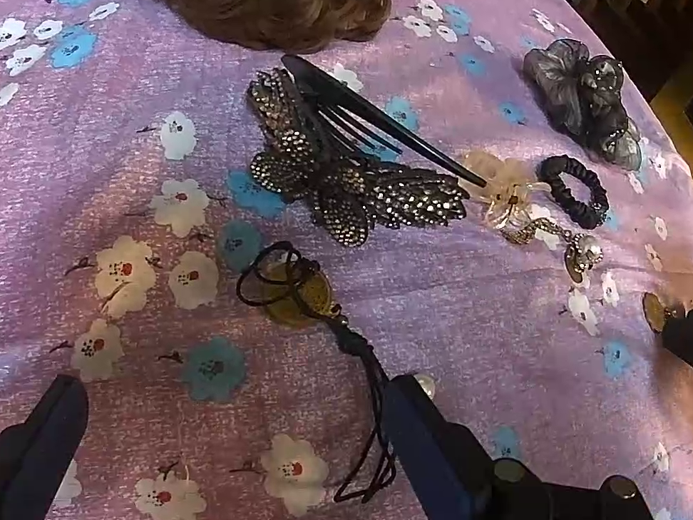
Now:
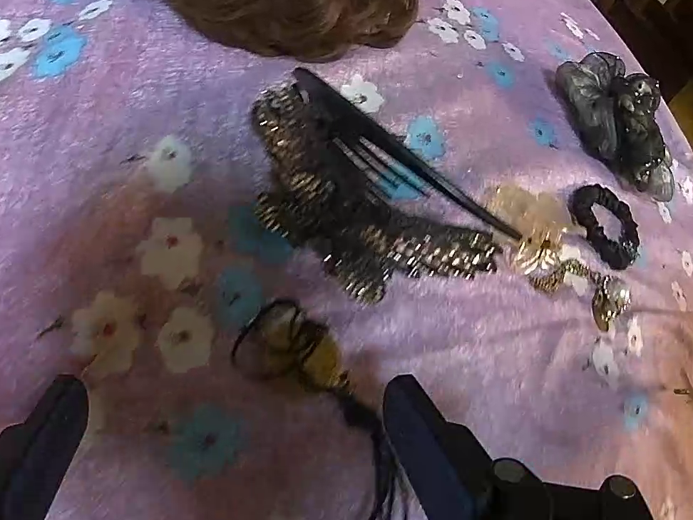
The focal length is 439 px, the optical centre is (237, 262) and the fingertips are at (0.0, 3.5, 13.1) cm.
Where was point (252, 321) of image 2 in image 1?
[253, 262]
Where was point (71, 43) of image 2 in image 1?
[84, 40]
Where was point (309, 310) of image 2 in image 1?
[303, 253]
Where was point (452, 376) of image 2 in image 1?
[434, 313]
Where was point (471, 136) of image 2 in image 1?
[443, 114]
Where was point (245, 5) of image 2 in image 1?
[238, 4]
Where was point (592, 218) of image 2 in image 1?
[560, 182]
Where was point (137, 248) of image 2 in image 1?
[151, 203]
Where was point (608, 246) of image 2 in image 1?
[576, 206]
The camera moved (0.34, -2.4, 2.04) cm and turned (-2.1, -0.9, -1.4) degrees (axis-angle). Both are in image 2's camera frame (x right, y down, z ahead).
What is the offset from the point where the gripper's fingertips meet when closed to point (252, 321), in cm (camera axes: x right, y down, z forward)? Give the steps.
In image 1: (253, 262)
Lens distortion: small
With the camera's turn undone = (253, 262) rotated by (2.1, 0.9, 1.4) degrees = (260, 246)
Shift in y = 246 - 321 = -75 px
Pixels from centre = 246 - 262 = -16 px
Depth = (focal length × move down - pixels from centre × move ahead) / shift = (439 × (-2.4) - (-16) × 2.04) / (-75) = (-1053.6 - (-32.64)) / (-75) = -1020.96 / (-75) = 13.6 cm
Right of the camera = (x - centre x) × depth / focal length = (252 - 237) × 13.6 / 439 = 0.5 cm
Down from the camera = (y - centre y) × depth / focal length = (321 - 262) × 13.6 / 439 = 1.8 cm
Offset = (right, down, depth) - fingertips = (0.5, 1.8, 13.6) - (0.0, 3.5, 13.1) = (0.5, -1.7, 0.5) cm
Between the fingers? maybe
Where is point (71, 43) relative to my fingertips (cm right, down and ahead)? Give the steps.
In image 1: (84, 40)
Lens distortion: too large to triangulate
Estimated depth ≈ 18.4 cm
Right of the camera ≈ -8.1 cm
Down from the camera ≈ -10.6 cm
Offset = (right, down, depth) - fingertips = (-8.1, -10.6, 18.4) - (0.0, 3.5, 13.1) = (-8.1, -14.1, 5.3) cm
Between the fingers? no
